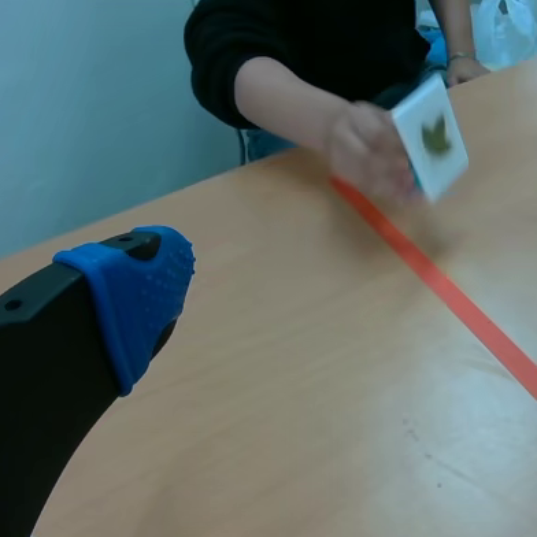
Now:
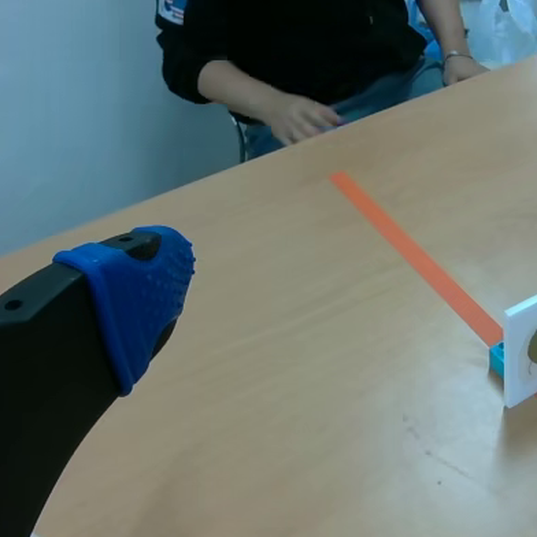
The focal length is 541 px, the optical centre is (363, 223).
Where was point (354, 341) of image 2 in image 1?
[354, 344]
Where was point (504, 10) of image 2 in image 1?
[504, 12]
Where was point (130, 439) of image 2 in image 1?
[132, 441]
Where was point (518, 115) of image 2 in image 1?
[518, 118]
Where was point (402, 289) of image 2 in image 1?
[402, 292]
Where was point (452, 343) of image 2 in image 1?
[452, 345]
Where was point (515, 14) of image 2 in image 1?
[514, 16]
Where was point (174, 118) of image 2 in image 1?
[175, 120]
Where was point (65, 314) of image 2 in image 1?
on the gripper
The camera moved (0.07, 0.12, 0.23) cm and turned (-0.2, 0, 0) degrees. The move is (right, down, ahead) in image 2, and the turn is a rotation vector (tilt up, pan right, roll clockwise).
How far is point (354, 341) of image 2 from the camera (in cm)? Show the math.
In image 1: (354, 344)
Lens distortion: small
Without the rotation = (354, 344) rotated by (0.2, 0, 0) degrees = (354, 342)
Parallax in y = 342 - 341 = 1 px, too small to triangulate
Depth by eye ≈ 43.9 cm
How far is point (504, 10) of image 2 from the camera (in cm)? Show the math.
In image 1: (504, 12)
Lens distortion: small
Without the rotation = (504, 12) rotated by (0.2, 0, 0) degrees = (504, 10)
Parallax in x = 504 - 504 = 0 px, too small to triangulate
Depth by eye ≈ 185.5 cm
